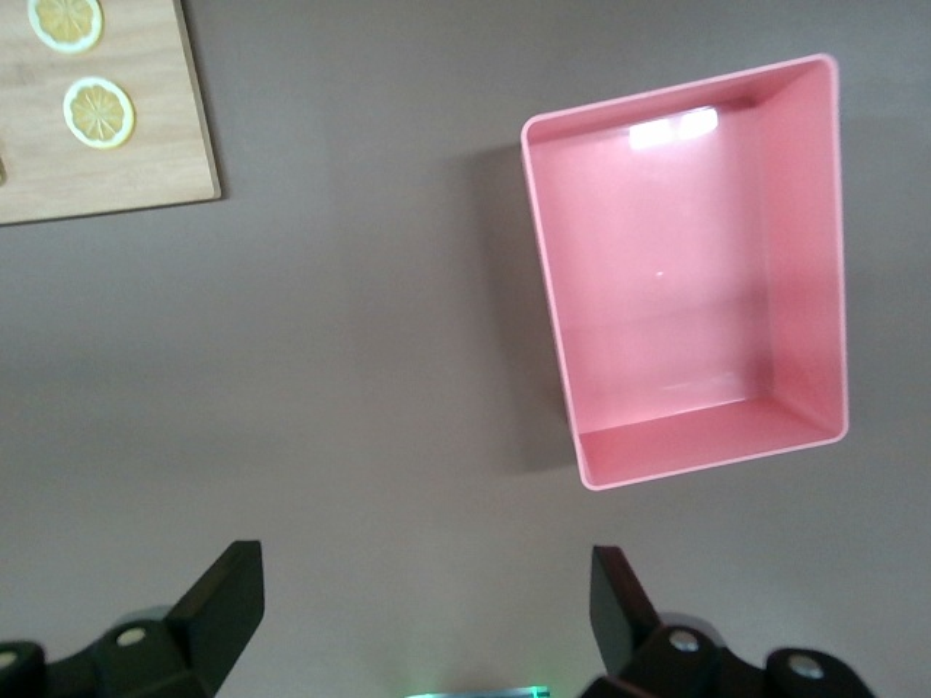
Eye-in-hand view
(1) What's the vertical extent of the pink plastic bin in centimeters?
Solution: 9.6 centimetres
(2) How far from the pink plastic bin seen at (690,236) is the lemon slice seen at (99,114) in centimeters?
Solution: 55.3 centimetres
